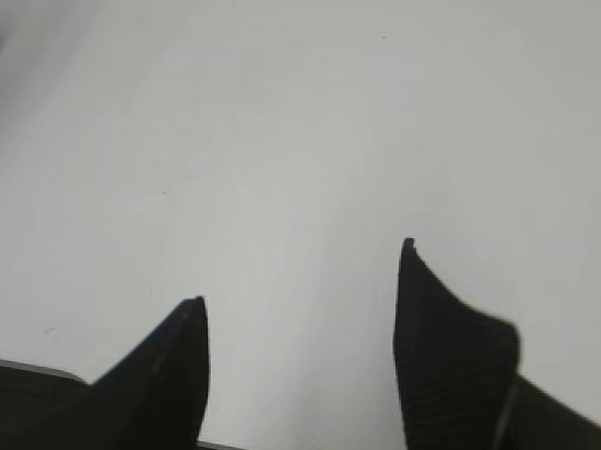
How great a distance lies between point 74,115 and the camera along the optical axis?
45.6 centimetres

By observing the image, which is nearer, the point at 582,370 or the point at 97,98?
the point at 582,370

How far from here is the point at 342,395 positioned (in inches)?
12.94

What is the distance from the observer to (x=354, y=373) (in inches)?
13.22

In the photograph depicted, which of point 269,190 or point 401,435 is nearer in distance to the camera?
point 401,435

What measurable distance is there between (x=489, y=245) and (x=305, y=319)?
0.14 m

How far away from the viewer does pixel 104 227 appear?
396mm

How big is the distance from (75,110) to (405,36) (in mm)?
307

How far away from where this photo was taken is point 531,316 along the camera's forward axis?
14.01 inches

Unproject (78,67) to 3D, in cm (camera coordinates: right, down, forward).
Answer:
(-19.8, -14.1, 48.8)

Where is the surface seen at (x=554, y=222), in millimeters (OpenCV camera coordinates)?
(187, -2, 396)

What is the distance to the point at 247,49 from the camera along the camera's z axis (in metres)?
0.50

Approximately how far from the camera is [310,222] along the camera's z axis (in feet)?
1.30

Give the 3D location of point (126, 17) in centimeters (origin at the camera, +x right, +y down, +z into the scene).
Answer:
(-16.8, -20.2, 52.7)

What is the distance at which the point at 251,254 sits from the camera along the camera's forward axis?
383 mm

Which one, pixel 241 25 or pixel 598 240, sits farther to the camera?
pixel 241 25

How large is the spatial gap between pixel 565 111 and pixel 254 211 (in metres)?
0.28

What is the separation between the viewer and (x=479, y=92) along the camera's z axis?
1.545 feet

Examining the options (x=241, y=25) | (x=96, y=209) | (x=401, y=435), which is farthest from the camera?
(x=241, y=25)

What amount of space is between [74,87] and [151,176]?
0.13 metres

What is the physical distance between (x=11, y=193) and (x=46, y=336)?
4.97 inches

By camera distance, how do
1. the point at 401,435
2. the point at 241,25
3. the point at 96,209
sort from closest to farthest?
the point at 401,435 → the point at 96,209 → the point at 241,25

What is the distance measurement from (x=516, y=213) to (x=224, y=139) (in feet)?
0.77
